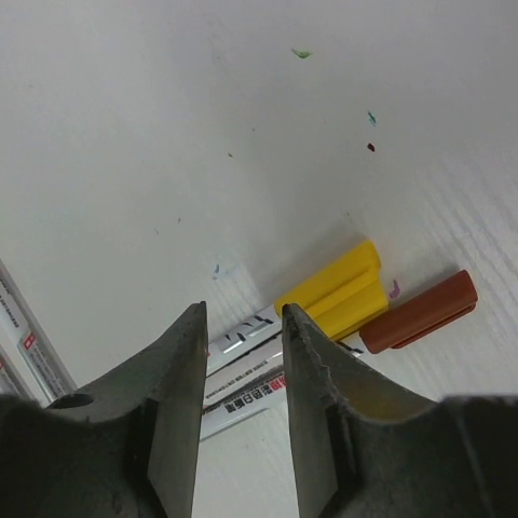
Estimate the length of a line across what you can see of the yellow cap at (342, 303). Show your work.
Real size ≈ 2.4 cm
Edges: (320, 271), (358, 327)
Apparent size = √((358 - 320)² + (327 - 271)²) = 68 px
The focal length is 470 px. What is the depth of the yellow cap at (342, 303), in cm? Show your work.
Depth = focal length · real size / apparent size = 470 · 2.4 / 68 = 16.6 cm
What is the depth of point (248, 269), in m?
0.183
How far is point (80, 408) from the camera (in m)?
0.069
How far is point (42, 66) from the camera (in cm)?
19.5
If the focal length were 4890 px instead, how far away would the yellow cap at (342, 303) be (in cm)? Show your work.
Depth = focal length · real size / apparent size = 4890 · 2.4 / 68 = 172.6 cm
